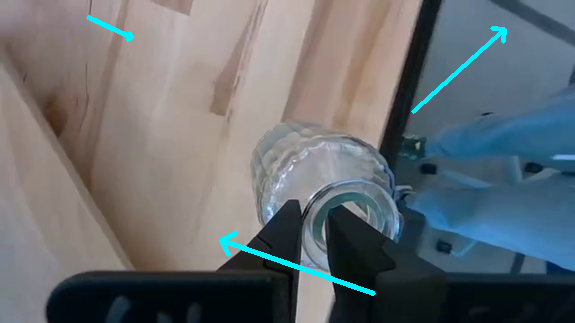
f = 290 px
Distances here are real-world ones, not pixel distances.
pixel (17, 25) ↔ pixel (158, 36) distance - 8.3 centimetres
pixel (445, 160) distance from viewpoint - 123.7 centimetres
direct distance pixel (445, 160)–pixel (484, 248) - 45.7 centimetres
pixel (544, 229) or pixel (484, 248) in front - pixel (544, 229)
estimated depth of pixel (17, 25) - 18.5 centimetres
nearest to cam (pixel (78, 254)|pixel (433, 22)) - pixel (78, 254)
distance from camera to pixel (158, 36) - 20.7 centimetres
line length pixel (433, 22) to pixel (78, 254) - 33.2 centimetres
